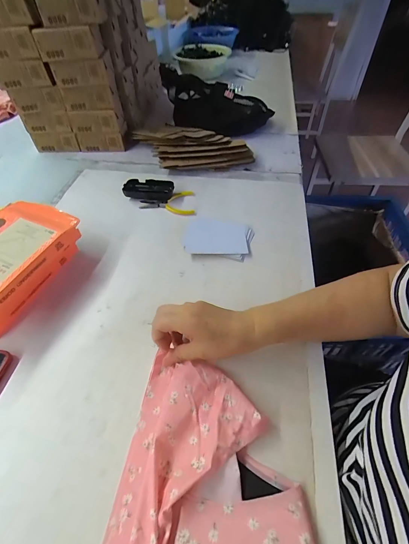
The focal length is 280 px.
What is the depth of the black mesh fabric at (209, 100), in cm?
86.5
